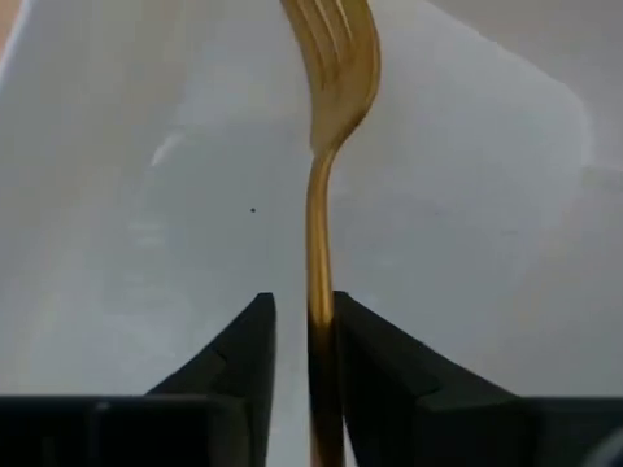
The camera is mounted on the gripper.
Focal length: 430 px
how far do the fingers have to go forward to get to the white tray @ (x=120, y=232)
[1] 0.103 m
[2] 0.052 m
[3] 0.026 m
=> 3
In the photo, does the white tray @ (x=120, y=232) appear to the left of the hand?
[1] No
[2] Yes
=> 2
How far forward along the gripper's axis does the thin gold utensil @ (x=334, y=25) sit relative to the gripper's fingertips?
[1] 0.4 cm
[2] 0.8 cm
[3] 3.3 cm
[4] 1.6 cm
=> 3
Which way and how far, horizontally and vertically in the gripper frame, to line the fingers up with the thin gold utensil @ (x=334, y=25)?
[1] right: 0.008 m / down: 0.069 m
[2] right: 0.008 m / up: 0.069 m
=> 2
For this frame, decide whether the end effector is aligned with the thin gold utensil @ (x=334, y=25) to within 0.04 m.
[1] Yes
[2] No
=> 2
